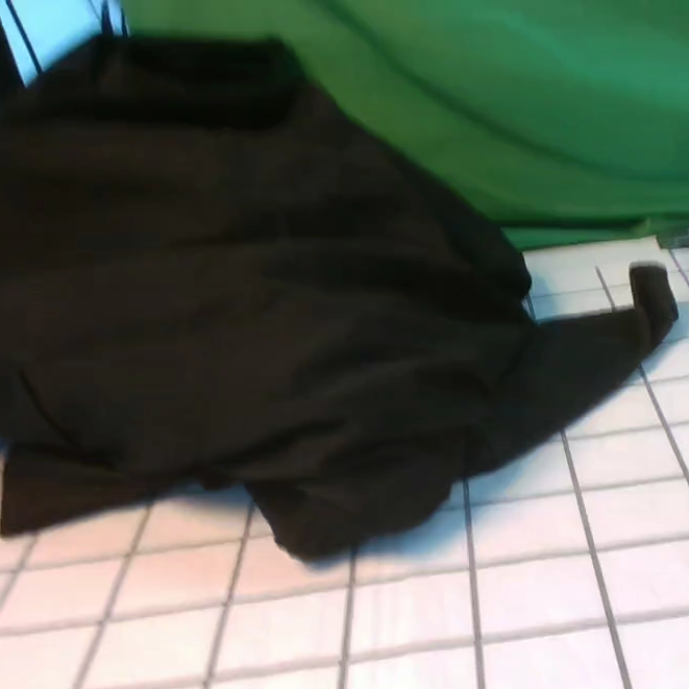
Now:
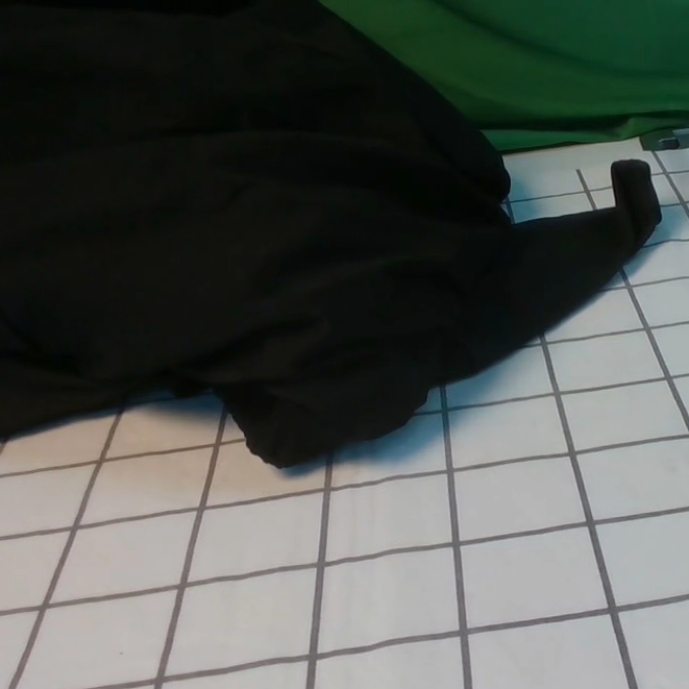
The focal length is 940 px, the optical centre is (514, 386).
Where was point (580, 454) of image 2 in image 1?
[600, 553]
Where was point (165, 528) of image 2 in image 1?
[192, 623]
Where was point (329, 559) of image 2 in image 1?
[353, 655]
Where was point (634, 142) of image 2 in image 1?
[650, 240]
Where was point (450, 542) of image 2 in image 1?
[472, 639]
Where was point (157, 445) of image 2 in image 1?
[187, 538]
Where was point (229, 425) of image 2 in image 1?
[257, 519]
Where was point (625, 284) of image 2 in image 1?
[644, 380]
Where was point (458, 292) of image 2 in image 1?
[481, 390]
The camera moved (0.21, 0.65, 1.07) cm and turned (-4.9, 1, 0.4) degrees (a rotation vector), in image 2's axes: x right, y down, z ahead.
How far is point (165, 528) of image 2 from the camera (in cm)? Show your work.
In image 1: (192, 623)
Lens distortion: small
With the camera's turn undone = (192, 623) rotated by (4.9, -1, -0.4) degrees = (181, 543)
Shift in x = 181 − 165 = 16 px
Pixels from centre = 181 − 514 = -333 px
Depth = (focal length × move right − pixels from centre × move ahead) ÷ shift = (940 × 0.21 − (-333) × 1.07) ÷ 16 = (197.4 − (-356.31)) ÷ 16 = 553.71 ÷ 16 = 34.6 cm
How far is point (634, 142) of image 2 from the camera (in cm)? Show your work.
In image 1: (650, 240)
Lens distortion: small
With the camera's turn undone = (650, 240) rotated by (4.9, -1, -0.4) degrees = (634, 156)
Shift in y = 156 − 142 = 14 px
Pixels from centre = 156 − 386 = -230 px
Depth = (focal length × move down − pixels from centre × move ahead) ÷ shift = (940 × 0.65 − (-230) × 1.07) ÷ 14 = (611 − (-246.1)) ÷ 14 = 857.1 ÷ 14 = 61.2 cm
